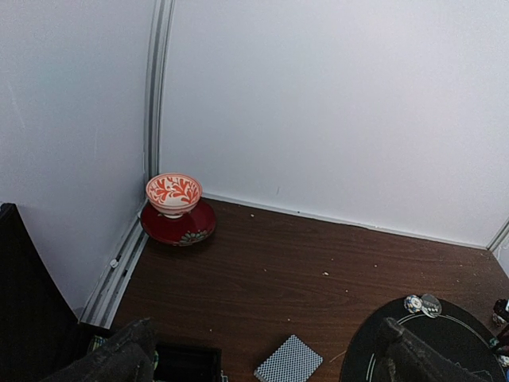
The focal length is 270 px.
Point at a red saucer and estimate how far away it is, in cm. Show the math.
Pixel: (192, 228)
Opposite edges: (143, 225), (216, 221)
Size in pixels = sqrt((216 - 143)**2 + (225 - 221)**2) = 73 px
Physical size ~ 14.9 cm
Distance = focal length * physical size / size in pixels = 270 * 14.9 / 73 = 55.1 cm
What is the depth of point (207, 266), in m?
0.470
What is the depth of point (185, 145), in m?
0.593
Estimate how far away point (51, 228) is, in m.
0.269
